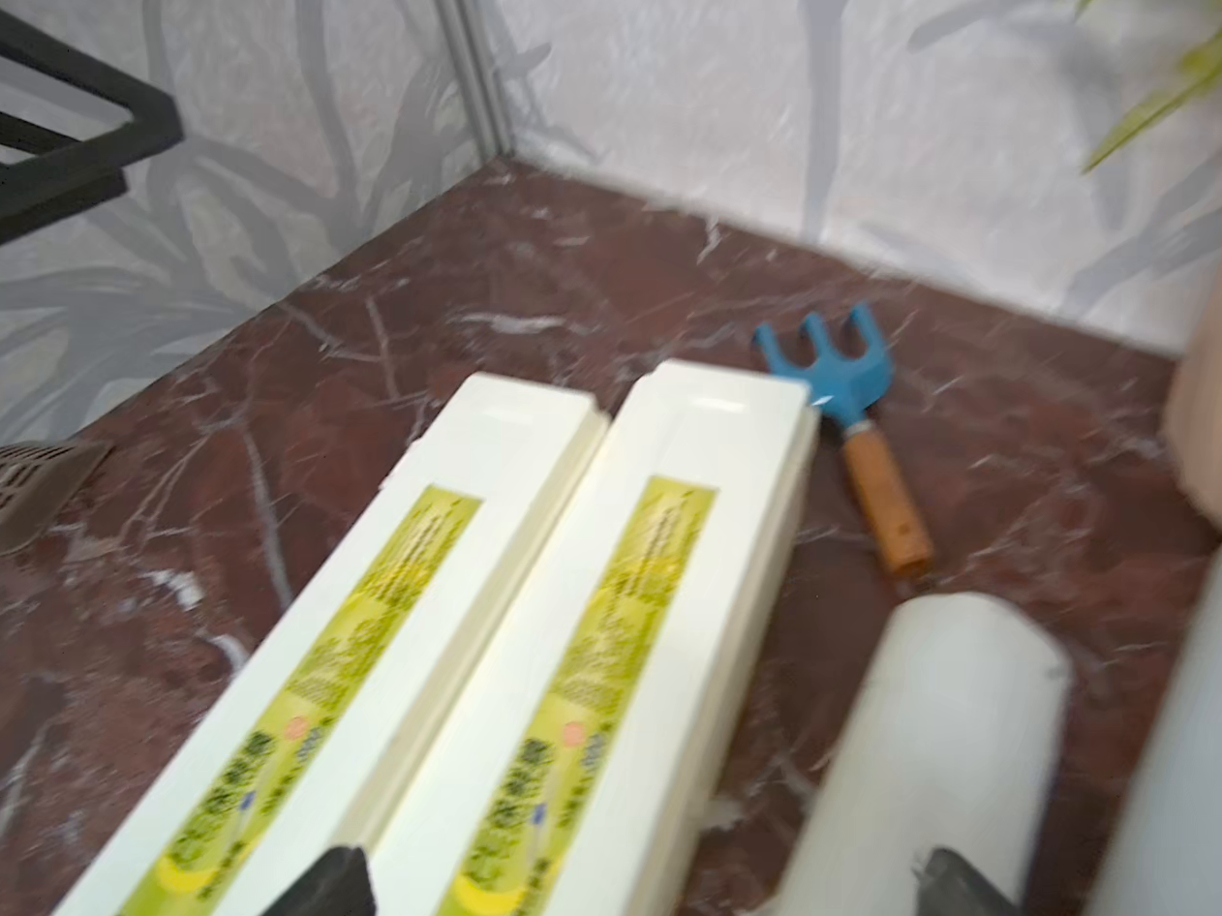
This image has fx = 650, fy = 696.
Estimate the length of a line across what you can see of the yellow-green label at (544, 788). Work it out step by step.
True size ≈ 2.8 cm
Edges: (506, 771), (586, 806)
Size in the image = √((586 − 506)² + (806 − 771)²) = 87 px
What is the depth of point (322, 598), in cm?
26.4
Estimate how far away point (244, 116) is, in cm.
56.4
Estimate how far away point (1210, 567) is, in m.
0.313
